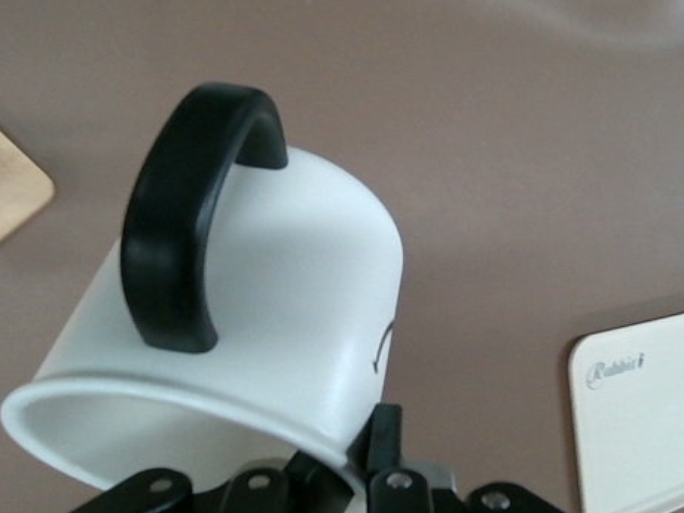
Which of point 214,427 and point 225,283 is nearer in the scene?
point 225,283

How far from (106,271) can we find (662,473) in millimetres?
698

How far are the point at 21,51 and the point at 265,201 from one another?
0.379m

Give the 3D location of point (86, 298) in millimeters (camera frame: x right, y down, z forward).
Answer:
(-62, 10, 147)

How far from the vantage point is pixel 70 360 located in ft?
0.431

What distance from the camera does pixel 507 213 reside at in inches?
22.77

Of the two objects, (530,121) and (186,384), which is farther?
(530,121)

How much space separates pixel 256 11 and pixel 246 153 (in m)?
0.389

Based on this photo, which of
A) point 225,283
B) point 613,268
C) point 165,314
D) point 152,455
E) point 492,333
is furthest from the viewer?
point 613,268

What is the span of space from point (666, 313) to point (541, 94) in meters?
0.302

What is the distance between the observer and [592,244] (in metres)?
0.615

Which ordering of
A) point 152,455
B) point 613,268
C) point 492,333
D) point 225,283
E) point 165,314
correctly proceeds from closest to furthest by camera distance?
point 165,314 → point 225,283 → point 152,455 → point 492,333 → point 613,268

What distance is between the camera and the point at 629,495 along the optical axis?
2.041 feet

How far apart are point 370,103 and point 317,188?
387mm

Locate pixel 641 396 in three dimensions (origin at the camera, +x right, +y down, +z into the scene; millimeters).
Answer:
(342, 160, 631)

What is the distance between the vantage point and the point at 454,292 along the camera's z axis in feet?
1.825

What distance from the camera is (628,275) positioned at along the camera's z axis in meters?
0.632

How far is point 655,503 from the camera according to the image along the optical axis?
2.084 feet

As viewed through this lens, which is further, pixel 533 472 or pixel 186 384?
pixel 533 472

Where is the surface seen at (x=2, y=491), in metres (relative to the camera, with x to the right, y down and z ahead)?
(-0.238, 0.165, 0.431)

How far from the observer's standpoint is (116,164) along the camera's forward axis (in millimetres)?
459

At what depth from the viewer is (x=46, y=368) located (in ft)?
0.444

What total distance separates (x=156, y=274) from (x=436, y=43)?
50.5 centimetres
